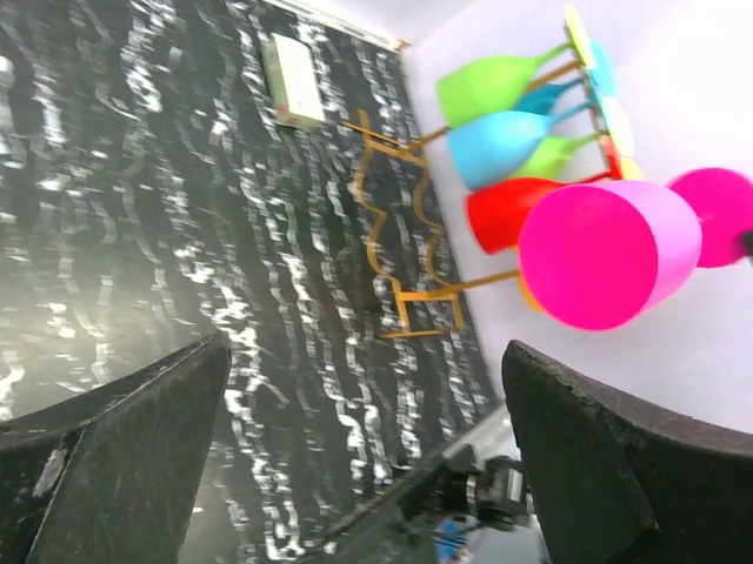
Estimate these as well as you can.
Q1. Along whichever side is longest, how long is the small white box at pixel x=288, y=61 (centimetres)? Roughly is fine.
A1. 12cm

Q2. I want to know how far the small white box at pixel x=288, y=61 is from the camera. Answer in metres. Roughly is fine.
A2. 0.61m

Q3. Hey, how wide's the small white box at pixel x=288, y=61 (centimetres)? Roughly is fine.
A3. 7cm

